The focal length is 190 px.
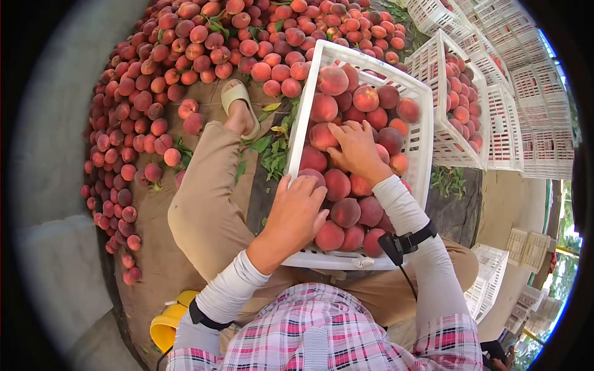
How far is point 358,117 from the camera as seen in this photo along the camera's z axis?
0.485 metres

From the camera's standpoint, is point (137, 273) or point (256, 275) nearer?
point (256, 275)

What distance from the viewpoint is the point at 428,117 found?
0.388 m

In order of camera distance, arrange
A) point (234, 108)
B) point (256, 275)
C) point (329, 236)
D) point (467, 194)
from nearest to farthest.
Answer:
1. point (256, 275)
2. point (329, 236)
3. point (234, 108)
4. point (467, 194)

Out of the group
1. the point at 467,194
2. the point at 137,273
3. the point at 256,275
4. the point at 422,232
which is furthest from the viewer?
the point at 467,194

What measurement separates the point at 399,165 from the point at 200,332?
572 millimetres

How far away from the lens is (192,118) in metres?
0.545

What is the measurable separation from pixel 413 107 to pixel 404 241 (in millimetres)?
345

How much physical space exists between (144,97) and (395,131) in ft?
2.657

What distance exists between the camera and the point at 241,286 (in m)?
0.233

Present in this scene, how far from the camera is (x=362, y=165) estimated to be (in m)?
0.332

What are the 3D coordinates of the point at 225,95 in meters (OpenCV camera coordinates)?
(-0.246, -0.324, 0.556)

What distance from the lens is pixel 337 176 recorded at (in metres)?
0.411

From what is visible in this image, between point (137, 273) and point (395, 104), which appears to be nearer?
point (395, 104)

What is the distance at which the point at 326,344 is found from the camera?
7.26 inches

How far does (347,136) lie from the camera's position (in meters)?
0.351

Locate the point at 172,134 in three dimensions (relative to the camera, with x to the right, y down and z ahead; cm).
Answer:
(-47.3, -21.4, 58.2)

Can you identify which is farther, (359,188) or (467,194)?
(467,194)

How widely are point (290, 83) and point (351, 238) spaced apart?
519 millimetres

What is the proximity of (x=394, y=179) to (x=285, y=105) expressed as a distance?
0.464 m

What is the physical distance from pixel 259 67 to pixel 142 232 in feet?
2.593

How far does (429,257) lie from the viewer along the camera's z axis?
0.790ft

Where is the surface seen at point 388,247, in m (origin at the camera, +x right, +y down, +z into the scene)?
(0.175, 0.109, 0.326)
